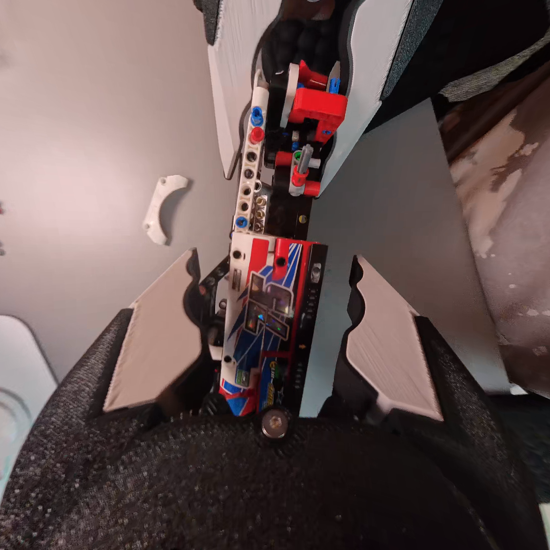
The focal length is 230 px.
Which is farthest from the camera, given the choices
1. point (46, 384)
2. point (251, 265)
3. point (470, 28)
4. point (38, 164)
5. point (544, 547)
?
point (46, 384)

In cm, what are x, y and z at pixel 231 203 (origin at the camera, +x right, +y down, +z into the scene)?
(-4.4, -7.4, 23.8)

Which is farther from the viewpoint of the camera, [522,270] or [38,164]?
[38,164]

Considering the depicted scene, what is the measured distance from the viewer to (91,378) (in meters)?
0.064

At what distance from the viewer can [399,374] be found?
0.066 m

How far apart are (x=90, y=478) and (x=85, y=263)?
0.864 ft

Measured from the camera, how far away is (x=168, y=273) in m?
0.109

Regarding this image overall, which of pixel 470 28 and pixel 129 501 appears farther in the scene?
pixel 470 28

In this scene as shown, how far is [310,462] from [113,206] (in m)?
0.279

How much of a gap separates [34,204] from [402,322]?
341 millimetres

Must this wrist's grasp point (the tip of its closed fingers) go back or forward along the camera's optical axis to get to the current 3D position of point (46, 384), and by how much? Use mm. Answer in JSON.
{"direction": "forward", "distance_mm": 108}

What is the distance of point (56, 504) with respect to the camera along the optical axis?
0.142 feet

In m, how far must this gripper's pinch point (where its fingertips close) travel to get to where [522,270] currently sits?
0.230

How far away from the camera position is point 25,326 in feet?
0.828

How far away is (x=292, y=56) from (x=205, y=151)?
0.366 ft

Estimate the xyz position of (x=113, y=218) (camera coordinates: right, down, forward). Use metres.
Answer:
(-0.167, -0.058, 0.239)

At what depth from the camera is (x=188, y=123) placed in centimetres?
22.6

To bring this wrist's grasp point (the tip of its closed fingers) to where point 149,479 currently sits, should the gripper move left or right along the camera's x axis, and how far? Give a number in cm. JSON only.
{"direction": "left", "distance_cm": 2.4}

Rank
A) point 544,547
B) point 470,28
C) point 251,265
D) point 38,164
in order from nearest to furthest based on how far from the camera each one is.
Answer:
point 544,547
point 251,265
point 470,28
point 38,164

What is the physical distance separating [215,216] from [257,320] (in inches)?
6.10

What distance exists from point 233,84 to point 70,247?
242 millimetres

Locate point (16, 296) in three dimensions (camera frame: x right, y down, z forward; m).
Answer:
(-0.280, 0.023, 0.250)

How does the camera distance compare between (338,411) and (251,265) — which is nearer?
(338,411)

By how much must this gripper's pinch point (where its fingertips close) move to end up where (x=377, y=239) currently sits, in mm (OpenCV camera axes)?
(108, -23, 91)

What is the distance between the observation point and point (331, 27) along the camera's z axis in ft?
0.648

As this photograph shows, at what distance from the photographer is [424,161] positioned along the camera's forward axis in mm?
233

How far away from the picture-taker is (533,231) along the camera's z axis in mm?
192
